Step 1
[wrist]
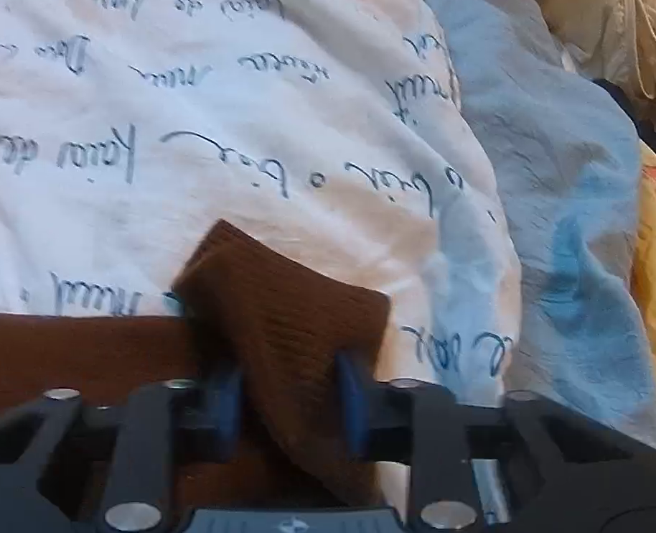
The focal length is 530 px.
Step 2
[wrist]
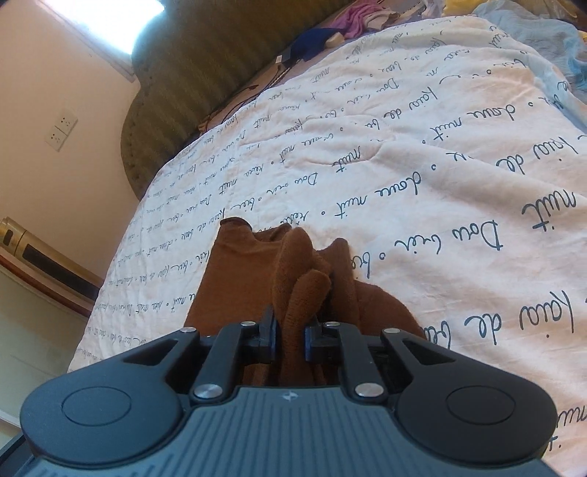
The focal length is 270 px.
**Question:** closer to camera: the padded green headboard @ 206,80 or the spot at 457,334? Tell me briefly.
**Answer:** The spot at 457,334, by the look of it.

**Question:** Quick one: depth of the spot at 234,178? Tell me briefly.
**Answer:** Roughly 17.5 inches from the viewpoint.

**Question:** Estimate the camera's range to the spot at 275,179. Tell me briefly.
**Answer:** 14.5 inches, roughly.

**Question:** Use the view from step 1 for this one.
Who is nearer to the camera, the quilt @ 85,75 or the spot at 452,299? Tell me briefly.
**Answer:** Closer: the spot at 452,299

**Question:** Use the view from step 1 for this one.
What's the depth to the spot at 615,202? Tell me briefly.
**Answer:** 8.9 inches or so.

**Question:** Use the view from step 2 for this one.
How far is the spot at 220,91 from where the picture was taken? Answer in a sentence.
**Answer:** It's roughly 41.0 inches from the lens.

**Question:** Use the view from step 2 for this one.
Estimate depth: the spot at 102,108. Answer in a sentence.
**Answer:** That's 34.1 inches.

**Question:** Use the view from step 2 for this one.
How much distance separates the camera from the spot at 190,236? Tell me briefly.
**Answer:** 17.5 inches, roughly.

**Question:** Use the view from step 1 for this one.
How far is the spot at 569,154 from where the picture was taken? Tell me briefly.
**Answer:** Close to 9.9 inches.

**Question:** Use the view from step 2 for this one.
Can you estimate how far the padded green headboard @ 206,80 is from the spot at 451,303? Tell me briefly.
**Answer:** 48.0 inches or so.

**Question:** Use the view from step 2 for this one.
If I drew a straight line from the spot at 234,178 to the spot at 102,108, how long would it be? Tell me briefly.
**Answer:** Around 37.6 inches.

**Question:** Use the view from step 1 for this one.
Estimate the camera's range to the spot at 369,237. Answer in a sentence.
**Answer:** It's roughly 7.6 inches from the lens.

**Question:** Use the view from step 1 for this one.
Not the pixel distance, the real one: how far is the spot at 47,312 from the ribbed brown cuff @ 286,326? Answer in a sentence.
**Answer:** I get 3.3 inches.

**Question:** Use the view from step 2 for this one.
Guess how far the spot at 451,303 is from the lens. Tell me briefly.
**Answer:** Roughly 5.7 inches.

